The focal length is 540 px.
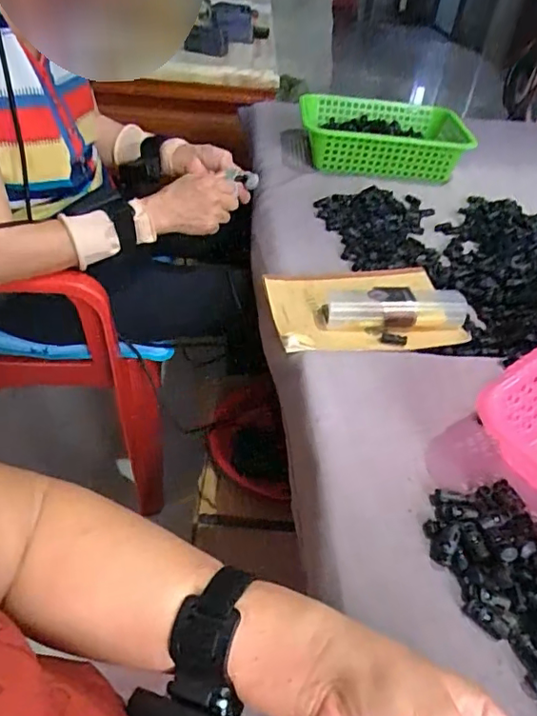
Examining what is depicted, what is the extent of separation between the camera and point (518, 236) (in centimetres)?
78.1

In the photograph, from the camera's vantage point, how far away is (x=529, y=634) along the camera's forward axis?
347mm

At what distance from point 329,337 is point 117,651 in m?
0.373

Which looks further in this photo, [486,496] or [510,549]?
[486,496]

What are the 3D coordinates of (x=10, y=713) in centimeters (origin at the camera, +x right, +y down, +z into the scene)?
(-8.5, 11.8, 17.8)

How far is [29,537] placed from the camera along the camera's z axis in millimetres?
306

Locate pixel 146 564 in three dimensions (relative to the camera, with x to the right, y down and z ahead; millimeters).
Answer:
(-72, 121, 316)

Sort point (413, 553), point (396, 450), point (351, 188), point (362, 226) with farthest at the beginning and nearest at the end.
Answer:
1. point (351, 188)
2. point (362, 226)
3. point (396, 450)
4. point (413, 553)

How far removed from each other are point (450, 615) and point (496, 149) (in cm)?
103.4

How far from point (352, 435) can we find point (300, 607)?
0.191m

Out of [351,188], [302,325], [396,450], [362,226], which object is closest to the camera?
[396,450]

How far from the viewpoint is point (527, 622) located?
35.1 centimetres

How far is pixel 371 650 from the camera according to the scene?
27.8 centimetres

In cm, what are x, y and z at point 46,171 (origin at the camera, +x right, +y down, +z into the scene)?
(-28.3, -23.7, 68.5)

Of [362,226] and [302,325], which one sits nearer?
[302,325]

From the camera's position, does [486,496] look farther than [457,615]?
Yes

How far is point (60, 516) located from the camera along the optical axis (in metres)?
0.325

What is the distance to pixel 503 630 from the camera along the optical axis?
352mm

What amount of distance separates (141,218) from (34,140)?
0.494ft

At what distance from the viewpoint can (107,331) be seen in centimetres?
75.4

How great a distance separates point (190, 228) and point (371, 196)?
0.308 metres

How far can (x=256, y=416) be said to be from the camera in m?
0.713
